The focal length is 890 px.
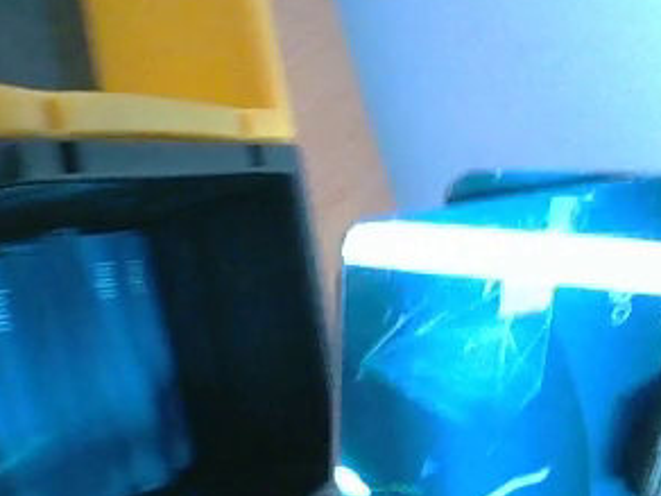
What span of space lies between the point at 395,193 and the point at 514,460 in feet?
1.774

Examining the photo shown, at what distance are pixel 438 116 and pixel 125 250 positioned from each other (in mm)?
375

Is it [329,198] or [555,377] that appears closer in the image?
[555,377]

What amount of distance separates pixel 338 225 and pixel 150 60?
0.234m

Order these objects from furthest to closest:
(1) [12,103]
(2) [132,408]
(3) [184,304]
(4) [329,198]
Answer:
(4) [329,198] → (3) [184,304] → (2) [132,408] → (1) [12,103]

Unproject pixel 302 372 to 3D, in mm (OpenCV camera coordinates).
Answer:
(-10, 42, 299)

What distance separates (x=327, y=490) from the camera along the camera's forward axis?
27.6 centimetres

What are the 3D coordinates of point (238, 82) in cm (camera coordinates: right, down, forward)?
(-3.0, -5.3, 29.6)

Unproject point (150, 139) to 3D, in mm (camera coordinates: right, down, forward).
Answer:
(-45, -27, 226)

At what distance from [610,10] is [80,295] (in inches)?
16.59

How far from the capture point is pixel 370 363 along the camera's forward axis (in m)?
0.119

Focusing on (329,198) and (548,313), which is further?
(329,198)

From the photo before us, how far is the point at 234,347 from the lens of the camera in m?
0.310

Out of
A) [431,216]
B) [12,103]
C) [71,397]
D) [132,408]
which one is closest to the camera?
[431,216]

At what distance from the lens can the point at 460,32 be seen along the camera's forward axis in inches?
23.82

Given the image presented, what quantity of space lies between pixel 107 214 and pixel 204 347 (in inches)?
2.52

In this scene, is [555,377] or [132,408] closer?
[555,377]

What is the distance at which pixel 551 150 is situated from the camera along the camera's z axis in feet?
2.034

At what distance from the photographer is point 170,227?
315mm

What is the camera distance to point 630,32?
57.6cm

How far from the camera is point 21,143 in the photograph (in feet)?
0.589

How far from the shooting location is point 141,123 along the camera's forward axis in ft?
0.727
